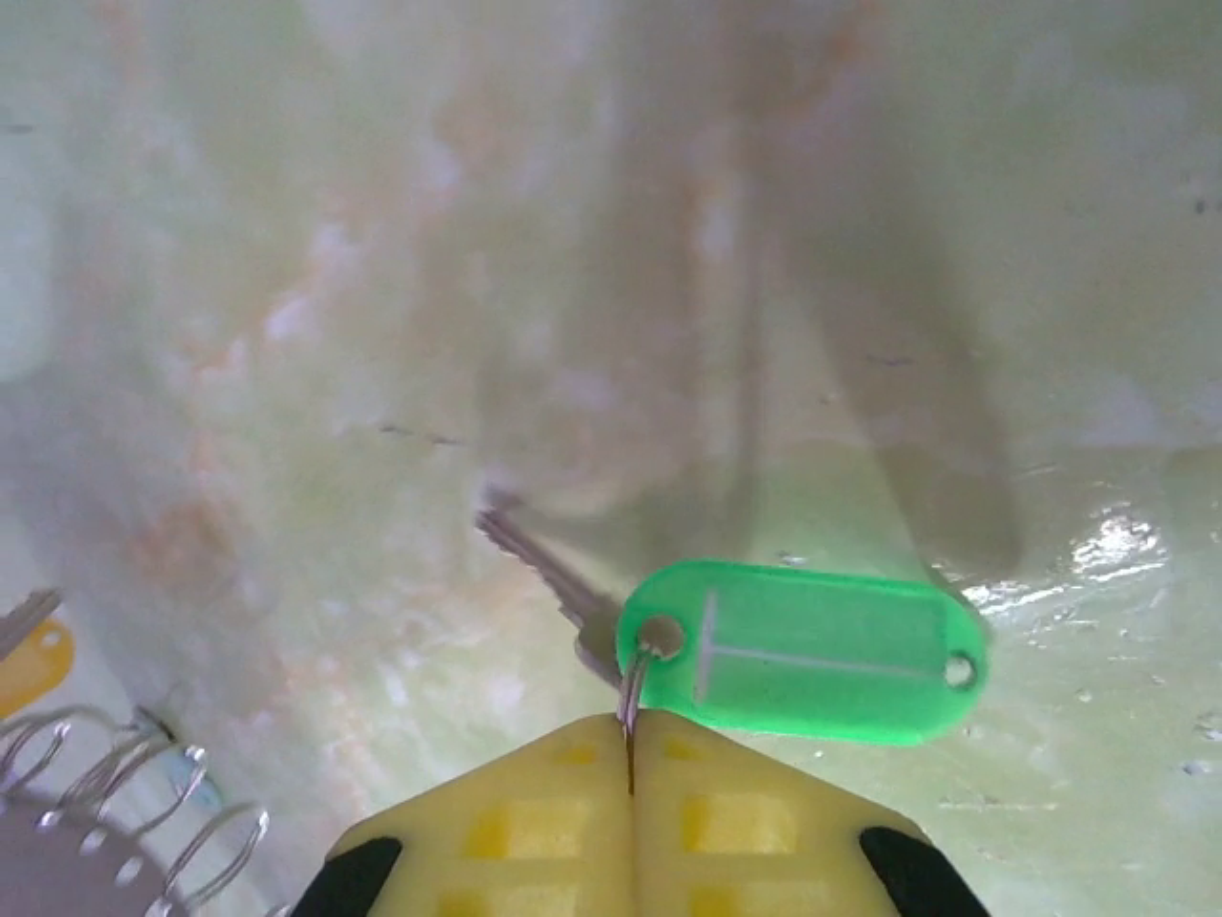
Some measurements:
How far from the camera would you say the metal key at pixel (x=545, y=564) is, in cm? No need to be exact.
14
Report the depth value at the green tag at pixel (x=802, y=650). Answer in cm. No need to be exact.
10
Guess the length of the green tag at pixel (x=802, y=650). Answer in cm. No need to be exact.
5
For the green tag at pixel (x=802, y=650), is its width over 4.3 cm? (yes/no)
No.
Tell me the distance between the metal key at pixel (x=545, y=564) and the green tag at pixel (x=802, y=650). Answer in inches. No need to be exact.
2
